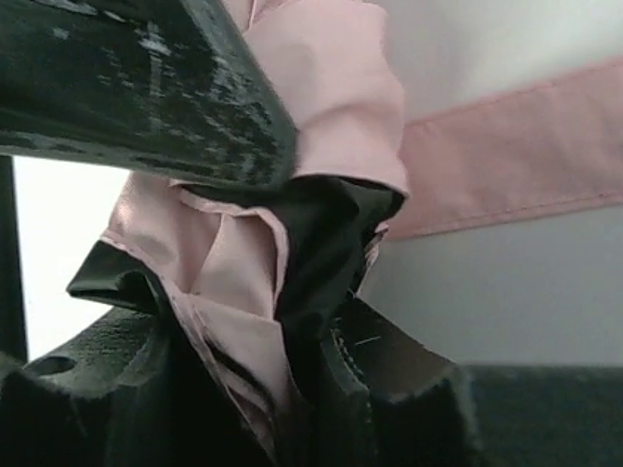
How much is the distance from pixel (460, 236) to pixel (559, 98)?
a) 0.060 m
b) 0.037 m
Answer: b
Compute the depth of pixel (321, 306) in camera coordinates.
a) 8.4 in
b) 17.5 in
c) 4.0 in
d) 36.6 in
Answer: c
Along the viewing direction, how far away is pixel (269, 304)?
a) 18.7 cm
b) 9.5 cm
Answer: b
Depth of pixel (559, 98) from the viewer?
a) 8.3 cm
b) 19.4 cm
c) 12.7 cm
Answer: c
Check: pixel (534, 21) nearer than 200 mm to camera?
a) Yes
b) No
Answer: a
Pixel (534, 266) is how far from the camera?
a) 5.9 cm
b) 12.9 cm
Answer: b
